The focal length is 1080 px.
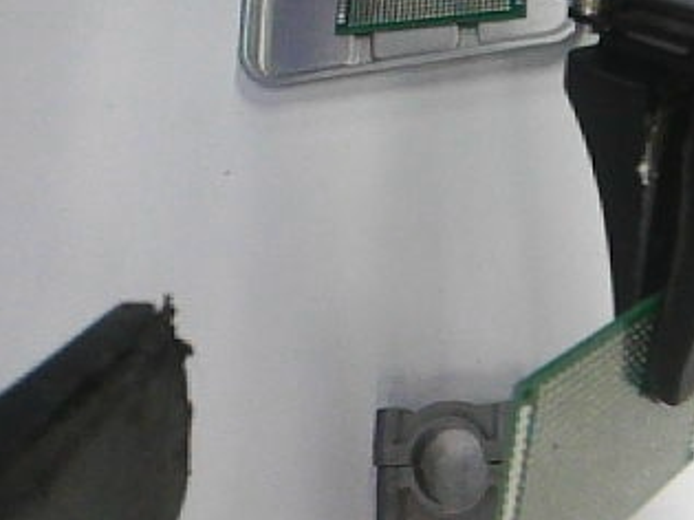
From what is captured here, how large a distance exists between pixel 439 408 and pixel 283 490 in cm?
6.4

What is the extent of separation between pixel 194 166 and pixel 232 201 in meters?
0.025

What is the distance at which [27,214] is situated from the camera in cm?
46.7

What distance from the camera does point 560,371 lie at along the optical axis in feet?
0.627

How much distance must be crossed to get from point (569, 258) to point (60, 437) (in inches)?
11.97

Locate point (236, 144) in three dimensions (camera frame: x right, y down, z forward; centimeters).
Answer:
(-4.5, -4.7, 44.1)

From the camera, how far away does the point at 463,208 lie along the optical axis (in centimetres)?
39.8

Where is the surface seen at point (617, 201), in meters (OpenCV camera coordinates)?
(0.052, -0.011, 0.203)

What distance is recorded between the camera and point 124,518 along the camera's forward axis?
4.06 inches

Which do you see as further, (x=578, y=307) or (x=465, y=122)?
(x=465, y=122)

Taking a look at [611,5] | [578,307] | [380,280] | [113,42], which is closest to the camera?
[611,5]

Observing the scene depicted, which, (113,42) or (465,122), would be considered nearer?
(465,122)

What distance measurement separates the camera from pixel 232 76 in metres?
0.452

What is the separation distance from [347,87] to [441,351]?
11.6 centimetres

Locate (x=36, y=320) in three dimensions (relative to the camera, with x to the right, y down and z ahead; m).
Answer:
(-0.121, 0.022, 0.450)

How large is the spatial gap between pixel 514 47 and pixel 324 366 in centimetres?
13.8

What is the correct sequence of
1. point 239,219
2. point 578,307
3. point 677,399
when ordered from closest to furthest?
point 677,399 < point 578,307 < point 239,219

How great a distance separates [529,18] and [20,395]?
343mm

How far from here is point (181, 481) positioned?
0.387ft

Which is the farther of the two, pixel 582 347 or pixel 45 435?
pixel 582 347

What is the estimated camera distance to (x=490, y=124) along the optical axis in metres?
0.404

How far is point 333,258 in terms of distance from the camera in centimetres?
41.1

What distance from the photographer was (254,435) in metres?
0.402
